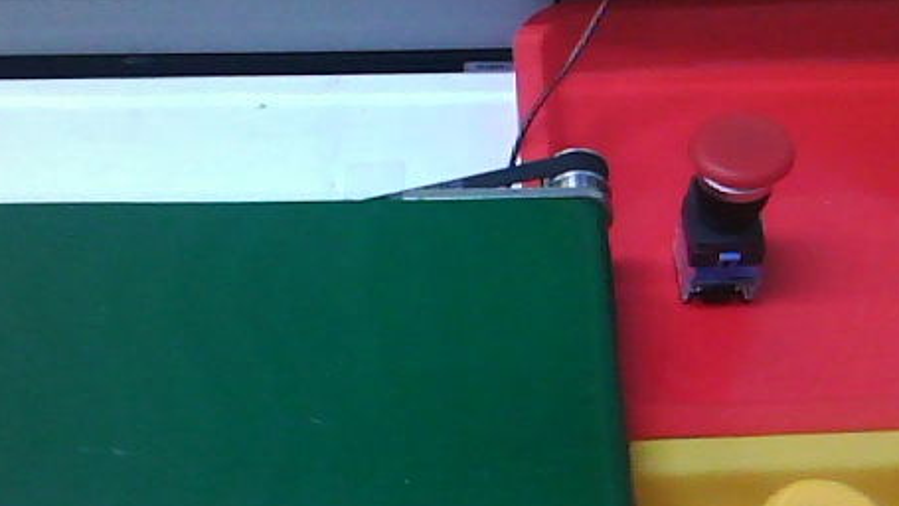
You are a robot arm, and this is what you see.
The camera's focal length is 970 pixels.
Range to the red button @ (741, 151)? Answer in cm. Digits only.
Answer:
35.8
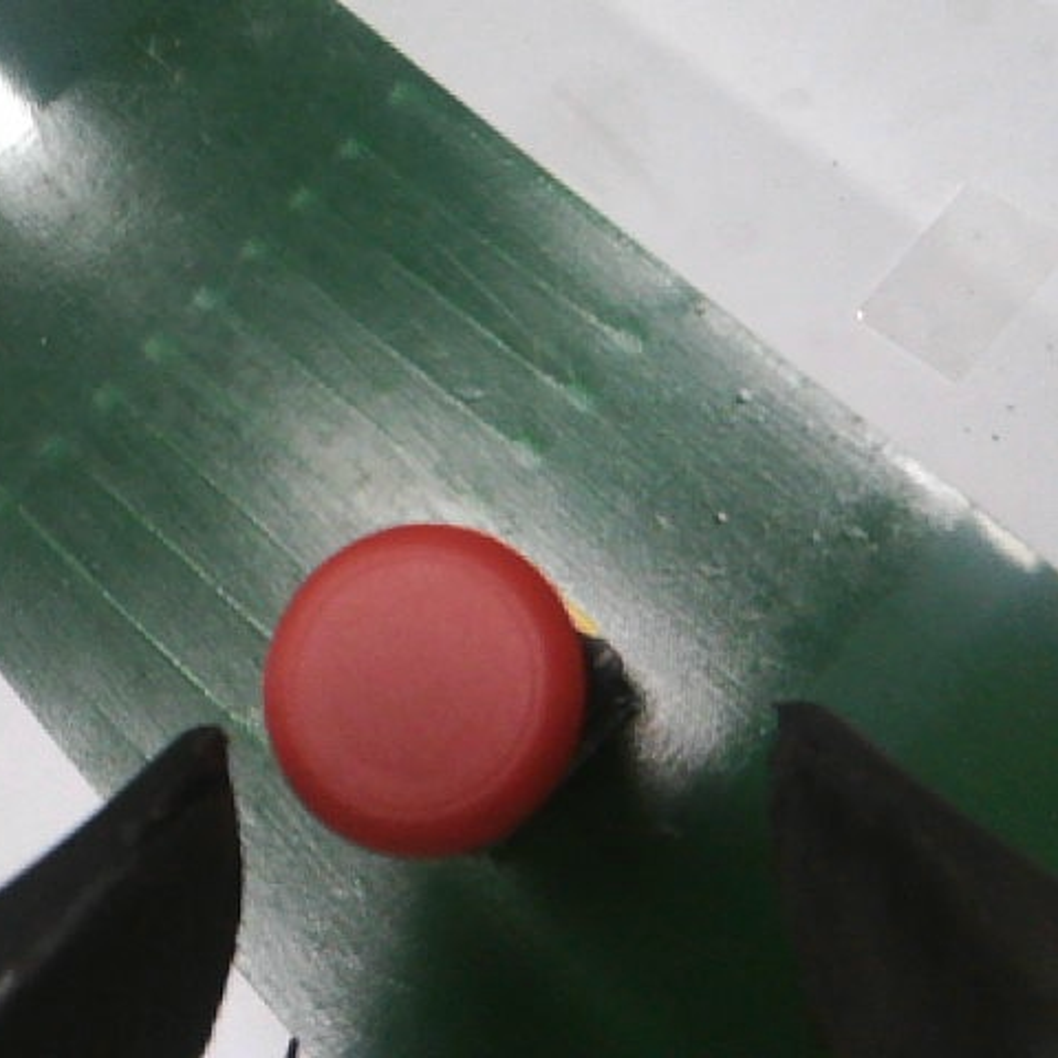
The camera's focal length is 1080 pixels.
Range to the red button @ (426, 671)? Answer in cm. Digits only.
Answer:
13.2
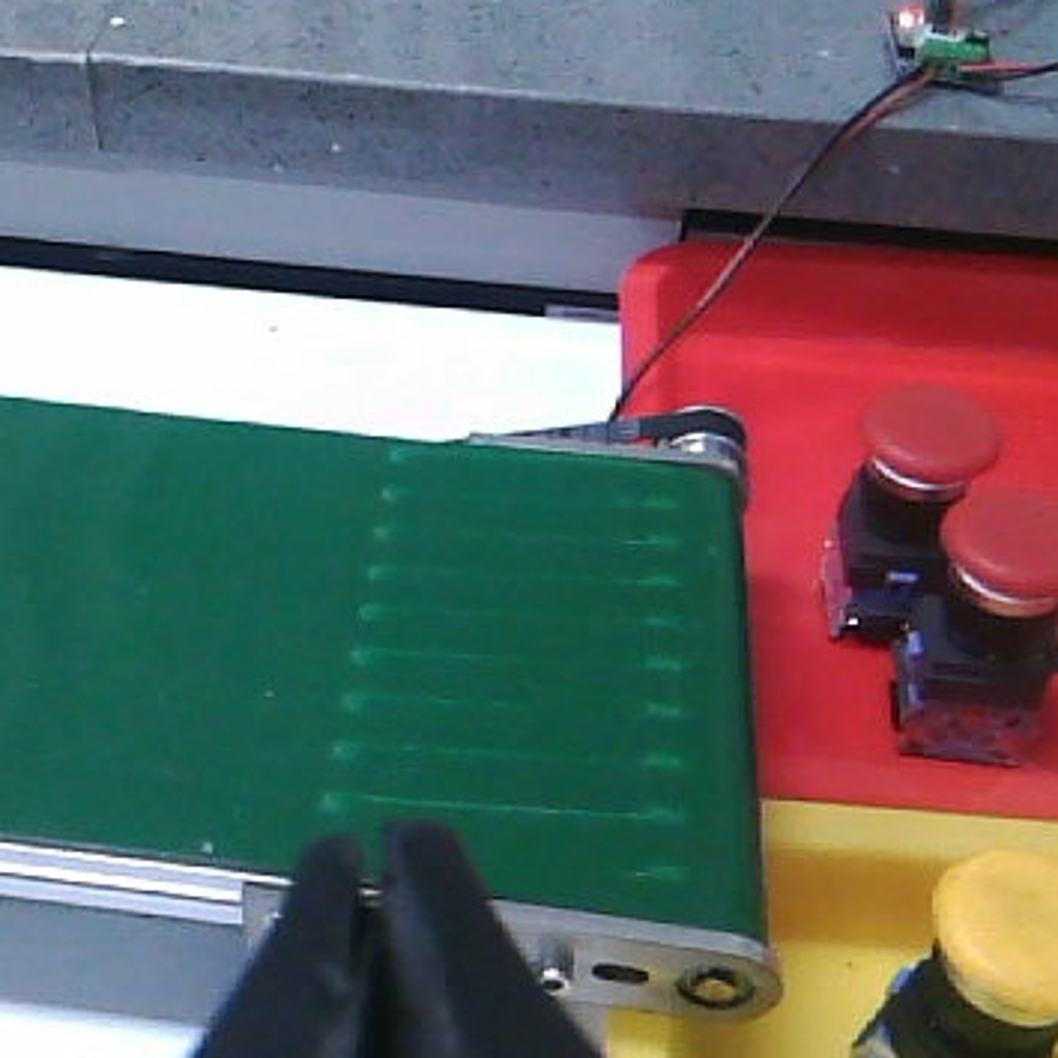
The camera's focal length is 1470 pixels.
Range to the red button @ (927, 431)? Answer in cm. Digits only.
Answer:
41.1
